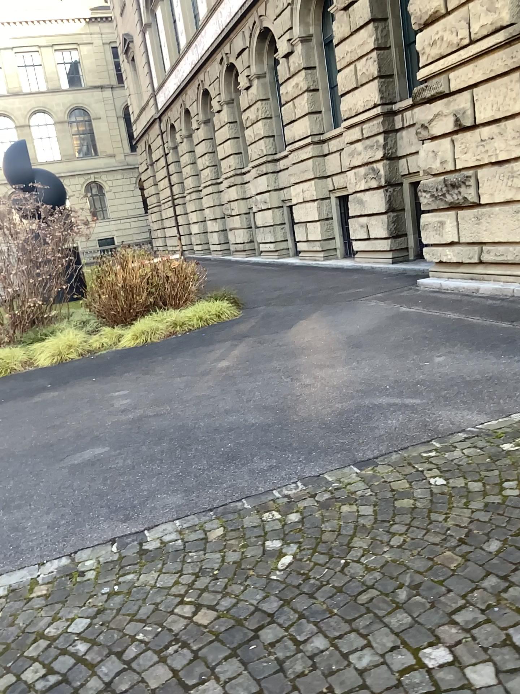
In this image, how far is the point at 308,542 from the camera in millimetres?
2779

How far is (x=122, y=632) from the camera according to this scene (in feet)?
7.78

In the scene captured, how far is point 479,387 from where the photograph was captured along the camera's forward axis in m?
4.40

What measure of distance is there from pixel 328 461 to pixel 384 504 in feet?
2.25

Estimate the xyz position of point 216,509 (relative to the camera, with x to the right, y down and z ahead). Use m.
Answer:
(-0.24, 0.96, 3.26)

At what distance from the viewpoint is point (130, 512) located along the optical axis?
11.1 ft

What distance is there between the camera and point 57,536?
3.25 meters

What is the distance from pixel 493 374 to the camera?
182 inches

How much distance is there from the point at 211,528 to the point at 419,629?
4.17ft

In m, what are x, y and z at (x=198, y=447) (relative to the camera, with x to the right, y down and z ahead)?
(-0.44, 0.79, 4.23)

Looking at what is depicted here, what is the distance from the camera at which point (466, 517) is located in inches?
108

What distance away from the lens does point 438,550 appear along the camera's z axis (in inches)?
99.8

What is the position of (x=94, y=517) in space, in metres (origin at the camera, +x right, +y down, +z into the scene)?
(-0.96, 1.04, 3.40)

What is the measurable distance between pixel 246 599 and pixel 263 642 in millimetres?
268

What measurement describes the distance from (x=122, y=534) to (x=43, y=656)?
0.89m

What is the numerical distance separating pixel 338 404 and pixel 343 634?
255 centimetres

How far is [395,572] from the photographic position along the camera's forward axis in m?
2.44
